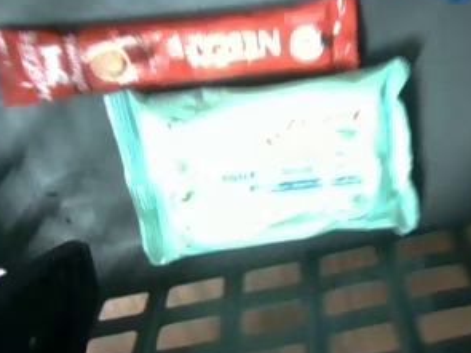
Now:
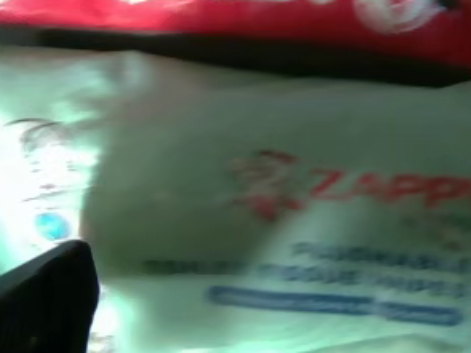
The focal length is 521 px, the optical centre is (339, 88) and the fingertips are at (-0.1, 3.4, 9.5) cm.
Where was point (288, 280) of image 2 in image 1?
[284, 175]
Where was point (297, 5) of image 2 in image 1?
[267, 56]
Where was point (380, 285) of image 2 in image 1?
[324, 169]
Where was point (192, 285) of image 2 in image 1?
[244, 185]
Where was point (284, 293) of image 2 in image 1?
[284, 182]
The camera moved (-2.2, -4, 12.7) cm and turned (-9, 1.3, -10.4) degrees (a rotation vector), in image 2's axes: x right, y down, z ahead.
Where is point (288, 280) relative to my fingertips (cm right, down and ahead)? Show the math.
Match in image 1: (284, 175)
Lens distortion: small
Corrected for the turn = (284, 175) rotated by (9, -1.3, 10.4) degrees = (265, 81)
Disparity in y = 81 - 280 = -199 px
Pixels from centre = 81 - 88 = -7 px
Depth = (focal length * move down - pixels from centre * move ahead) / disparity = (521 * (-4) - (-7) * 12.7) / (-199) = (-2084 - (-88.9)) / (-199) = -1995.1 / (-199) = 10.0 cm
Right of the camera = (x - centre x) * depth / focal length = (288 - 339) * 10.0 / 521 = -1.0 cm
Down from the camera = (y - centre y) * depth / focal length = (280 - 88) * 10.0 / 521 = 3.7 cm
From the fingertips = (right, down, depth) - fingertips = (-1.0, 3.7, 10.0) - (-0.1, 3.4, 9.5) = (-0.9, 0.3, 0.5) cm
Between the fingers? yes
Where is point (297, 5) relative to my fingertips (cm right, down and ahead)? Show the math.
Match in image 1: (267, 56)
Lens distortion: small
Corrected for the turn = (267, 56) rotated by (9, -1.3, 10.4) degrees = (268, -42)
Disparity in y = -42 - 5 = -47 px
Pixels from centre = -42 - 88 = -130 px
Depth = (focal length * move down - pixels from centre * move ahead) / disparity = (521 * (-4) - (-130) * 12.7) / (-47) = (-2084 - (-1651)) / (-47) = -433 / (-47) = 9.2 cm
Right of the camera = (x - centre x) * depth / focal length = (297 - 339) * 9.2 / 521 = -0.7 cm
Down from the camera = (y - centre y) * depth / focal length = (5 - 88) * 9.2 / 521 = -1.5 cm
From the fingertips = (right, down, depth) - fingertips = (-0.7, -1.5, 9.2) - (-0.1, 3.4, 9.5) = (-0.6, -4.9, -0.3) cm
Between the fingers? no
